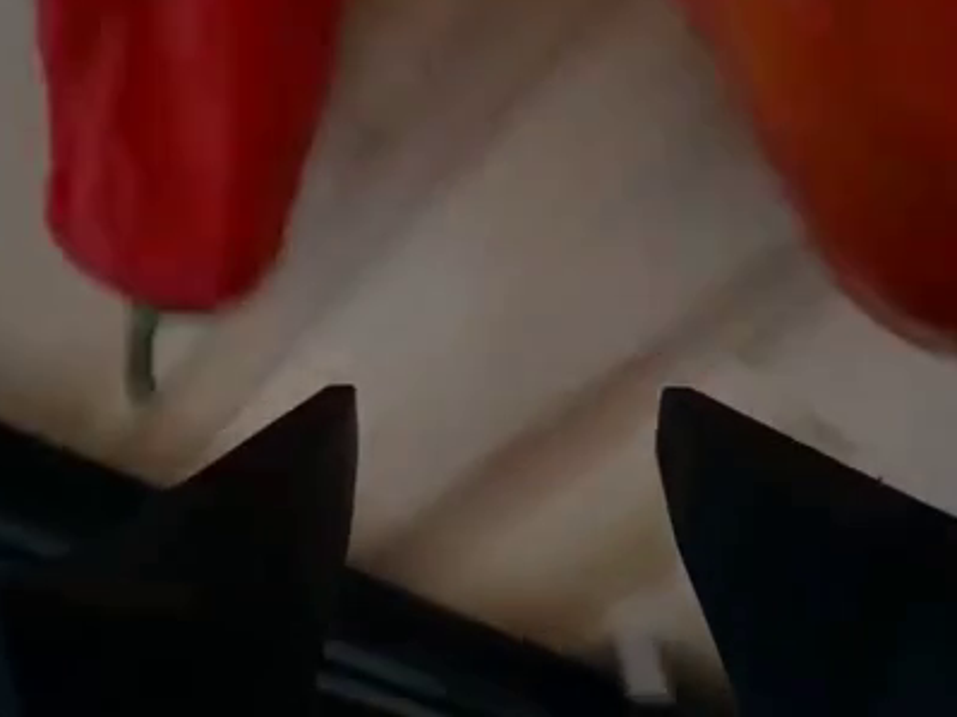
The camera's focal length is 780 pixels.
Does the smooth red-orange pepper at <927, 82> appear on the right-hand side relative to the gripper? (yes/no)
Yes.
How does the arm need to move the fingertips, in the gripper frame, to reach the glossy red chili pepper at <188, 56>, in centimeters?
3.9 centimeters left; 5.1 centimeters up; 0.8 centimeters back.
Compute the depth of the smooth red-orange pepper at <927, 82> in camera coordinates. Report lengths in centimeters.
Roughly 6.8 centimeters.
